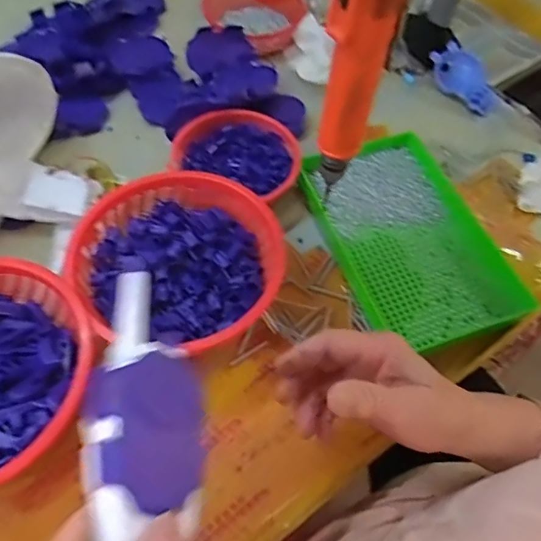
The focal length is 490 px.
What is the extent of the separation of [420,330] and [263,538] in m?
0.23

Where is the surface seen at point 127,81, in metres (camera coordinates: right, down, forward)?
(-0.175, -0.230, 0.597)

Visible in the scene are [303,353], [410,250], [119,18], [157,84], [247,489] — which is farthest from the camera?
[119,18]

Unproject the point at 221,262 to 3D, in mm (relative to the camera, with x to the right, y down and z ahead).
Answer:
(-46, -7, 454)

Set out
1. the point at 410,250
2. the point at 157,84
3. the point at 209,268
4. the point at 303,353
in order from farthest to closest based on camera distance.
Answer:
1. the point at 157,84
2. the point at 410,250
3. the point at 209,268
4. the point at 303,353

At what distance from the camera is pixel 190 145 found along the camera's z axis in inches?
21.44

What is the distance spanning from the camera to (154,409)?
27.0 centimetres

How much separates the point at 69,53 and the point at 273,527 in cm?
57.7

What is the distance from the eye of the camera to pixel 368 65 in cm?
30.8

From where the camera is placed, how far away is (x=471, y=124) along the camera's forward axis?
626mm

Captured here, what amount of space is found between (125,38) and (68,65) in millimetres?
85

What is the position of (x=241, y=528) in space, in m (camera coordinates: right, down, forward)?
(-0.022, 0.200, 0.379)

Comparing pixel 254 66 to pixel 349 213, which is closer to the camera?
pixel 349 213

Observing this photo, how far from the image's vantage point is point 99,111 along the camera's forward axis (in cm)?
60.2

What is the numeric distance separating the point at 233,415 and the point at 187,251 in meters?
0.15

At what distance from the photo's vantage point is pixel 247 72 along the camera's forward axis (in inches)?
23.75

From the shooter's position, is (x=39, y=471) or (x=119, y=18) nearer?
(x=39, y=471)

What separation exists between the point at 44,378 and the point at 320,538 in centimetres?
26.6

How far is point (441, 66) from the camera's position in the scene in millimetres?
646

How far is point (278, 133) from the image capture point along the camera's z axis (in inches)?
21.48

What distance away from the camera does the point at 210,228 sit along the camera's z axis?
0.47 meters

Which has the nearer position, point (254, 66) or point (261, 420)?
point (261, 420)

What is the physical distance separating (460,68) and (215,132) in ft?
1.12
